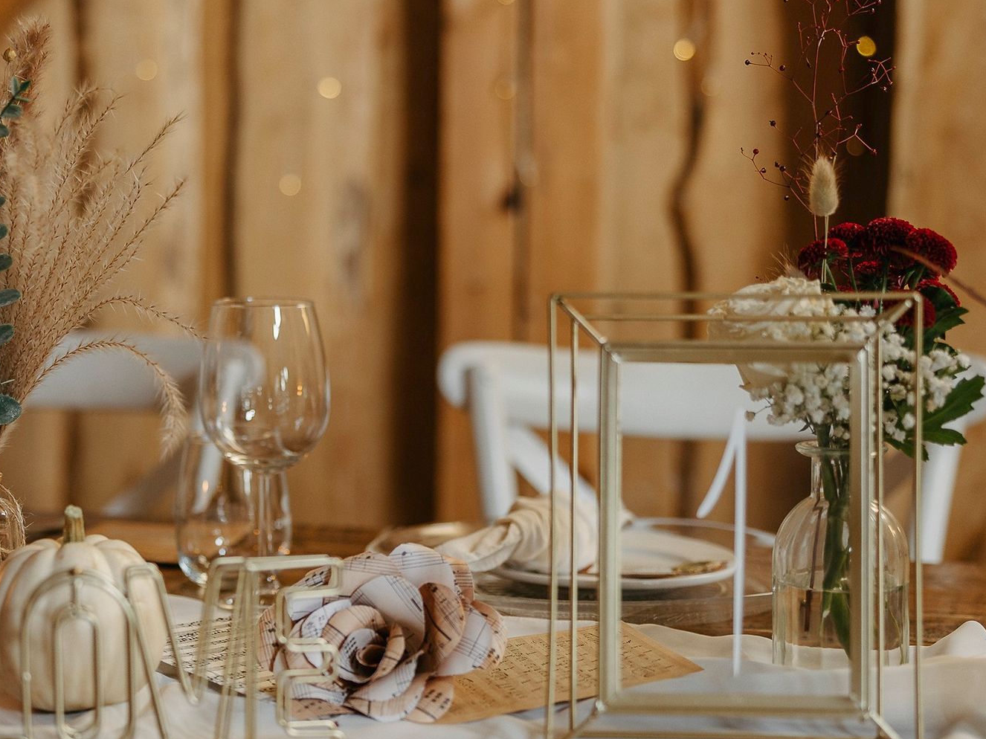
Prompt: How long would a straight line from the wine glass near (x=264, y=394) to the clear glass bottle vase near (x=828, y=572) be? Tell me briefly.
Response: Estimated: 0.355 m.

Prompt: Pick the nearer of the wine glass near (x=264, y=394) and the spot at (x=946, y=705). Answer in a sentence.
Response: The spot at (x=946, y=705) is closer.

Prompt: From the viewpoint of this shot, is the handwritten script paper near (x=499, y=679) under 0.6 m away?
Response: no

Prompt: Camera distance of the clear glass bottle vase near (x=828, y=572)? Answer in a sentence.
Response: That's 1.131 m.

